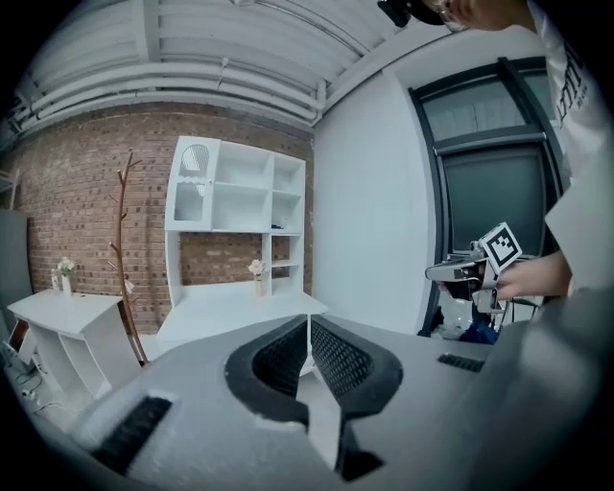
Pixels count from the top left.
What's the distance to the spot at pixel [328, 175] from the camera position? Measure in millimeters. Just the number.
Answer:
1401
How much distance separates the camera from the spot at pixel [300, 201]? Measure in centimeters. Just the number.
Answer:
120.5
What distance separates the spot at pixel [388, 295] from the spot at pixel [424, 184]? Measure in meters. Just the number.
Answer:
0.739
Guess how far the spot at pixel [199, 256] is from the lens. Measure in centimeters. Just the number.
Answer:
105.1
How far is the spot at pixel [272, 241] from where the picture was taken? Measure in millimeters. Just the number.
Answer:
1393
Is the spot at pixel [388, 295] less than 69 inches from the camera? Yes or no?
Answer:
Yes.
